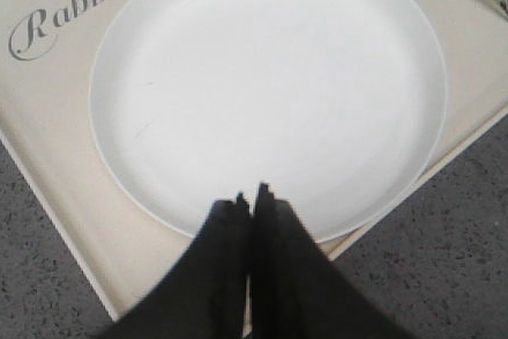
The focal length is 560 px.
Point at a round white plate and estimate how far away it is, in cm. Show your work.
Pixel: (274, 63)
Endpoints: (93, 81), (446, 97)
Size in pixels = √((446 - 93)² + (97 - 81)²) = 353 px
Real size ≈ 18.2 cm
Distance = focal length × real size / size in pixels = 560 × 18.2 / 353 = 28.9 cm
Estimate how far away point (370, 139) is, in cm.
29.1
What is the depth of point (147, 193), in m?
0.279
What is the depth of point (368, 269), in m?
0.261
